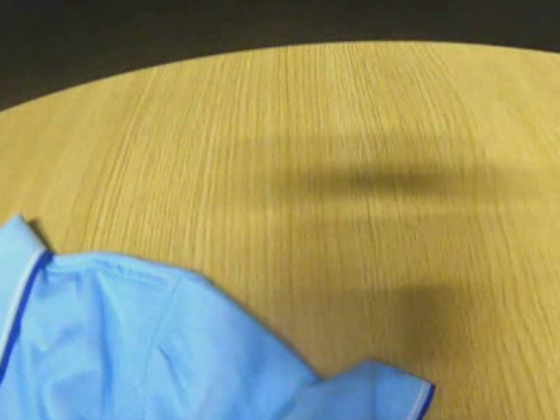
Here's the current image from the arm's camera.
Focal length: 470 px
Compare the depth of the point at 320,323 and the point at 508,180. Which is farther?
Answer:
point at 508,180
Could you estimate how far the light blue polo shirt located at 67,416 is from the camera? Give it in meters. Leave out the unit.
Answer:
0.16
Quick one: how much further out is the point at 444,156 than the point at 488,357? Give it in meters. Leave out the unit.
Answer:
0.08
How far is the point at 372,95 from where the picture was taken? Give it in meters. Leave out the unit.
Answer:
0.28
Would you say the point at 253,164 is behind the point at 555,272, depth-wise, from the camera's view?
Answer:
Yes.
